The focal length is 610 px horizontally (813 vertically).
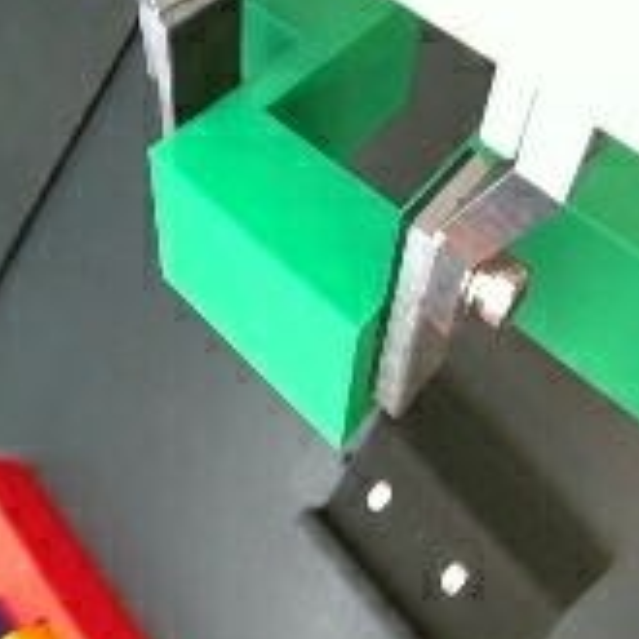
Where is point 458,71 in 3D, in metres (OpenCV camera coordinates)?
(0.081, -0.109, 0.379)

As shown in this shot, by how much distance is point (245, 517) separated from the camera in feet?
1.194

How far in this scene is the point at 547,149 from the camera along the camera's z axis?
101 mm

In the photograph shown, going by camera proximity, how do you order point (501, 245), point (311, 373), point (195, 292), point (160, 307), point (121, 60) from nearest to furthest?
point (501, 245), point (311, 373), point (195, 292), point (160, 307), point (121, 60)

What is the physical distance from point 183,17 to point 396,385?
8.2 cm

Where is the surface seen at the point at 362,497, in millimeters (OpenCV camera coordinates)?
(24, 76, 343)

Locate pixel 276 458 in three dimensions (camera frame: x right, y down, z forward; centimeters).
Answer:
(-2.6, 6.4, 36.6)

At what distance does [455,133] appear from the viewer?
1.225 ft

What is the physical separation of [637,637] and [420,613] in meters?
0.104

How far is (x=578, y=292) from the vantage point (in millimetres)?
158

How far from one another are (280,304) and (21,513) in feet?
0.992

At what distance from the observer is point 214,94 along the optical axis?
0.166 m

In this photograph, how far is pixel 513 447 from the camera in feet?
1.101

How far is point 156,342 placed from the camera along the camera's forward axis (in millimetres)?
398

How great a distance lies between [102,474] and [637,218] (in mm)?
340

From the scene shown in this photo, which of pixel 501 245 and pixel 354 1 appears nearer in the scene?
pixel 501 245

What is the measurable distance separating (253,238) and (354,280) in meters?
0.024

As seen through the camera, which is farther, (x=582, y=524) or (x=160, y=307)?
(x=160, y=307)

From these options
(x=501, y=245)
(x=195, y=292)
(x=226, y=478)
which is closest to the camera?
(x=501, y=245)

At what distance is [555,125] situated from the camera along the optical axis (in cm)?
9.9

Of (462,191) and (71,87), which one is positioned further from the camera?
(71,87)

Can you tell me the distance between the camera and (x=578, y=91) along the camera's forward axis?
7.3 centimetres

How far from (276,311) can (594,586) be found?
9.94 inches
